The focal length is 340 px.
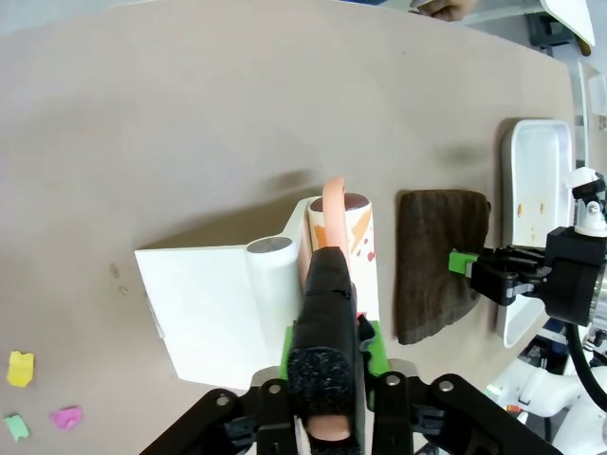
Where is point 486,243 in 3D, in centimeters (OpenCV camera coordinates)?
(24.4, 1.4, 41.6)

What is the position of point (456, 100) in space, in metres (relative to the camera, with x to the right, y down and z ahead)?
(0.171, -0.149, 0.340)

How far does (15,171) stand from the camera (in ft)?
0.500

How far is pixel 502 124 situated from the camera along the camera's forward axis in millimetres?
401

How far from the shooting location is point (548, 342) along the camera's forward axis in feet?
6.766

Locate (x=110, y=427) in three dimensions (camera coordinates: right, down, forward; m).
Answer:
(-0.151, 0.152, 0.208)

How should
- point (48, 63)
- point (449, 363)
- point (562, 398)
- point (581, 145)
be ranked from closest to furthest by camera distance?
point (48, 63), point (449, 363), point (562, 398), point (581, 145)

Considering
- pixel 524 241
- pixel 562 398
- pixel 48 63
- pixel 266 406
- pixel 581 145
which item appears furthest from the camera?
pixel 581 145

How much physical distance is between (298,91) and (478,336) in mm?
437

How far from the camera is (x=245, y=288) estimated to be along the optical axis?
0.183 m

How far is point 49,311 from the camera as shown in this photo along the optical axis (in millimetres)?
177

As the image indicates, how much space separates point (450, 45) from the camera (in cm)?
32.3

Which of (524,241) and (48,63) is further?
(524,241)

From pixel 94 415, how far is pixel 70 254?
0.127 m

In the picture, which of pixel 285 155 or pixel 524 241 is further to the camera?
pixel 524 241

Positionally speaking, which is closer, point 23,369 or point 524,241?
point 23,369

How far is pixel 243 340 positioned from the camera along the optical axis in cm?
19.5

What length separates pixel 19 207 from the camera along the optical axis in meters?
0.158

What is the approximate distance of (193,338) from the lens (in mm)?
209

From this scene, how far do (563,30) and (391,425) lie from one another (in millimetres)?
4360

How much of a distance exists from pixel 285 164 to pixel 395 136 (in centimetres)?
11.7

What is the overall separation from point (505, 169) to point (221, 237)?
1.249 feet

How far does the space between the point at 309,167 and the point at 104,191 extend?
14.8cm
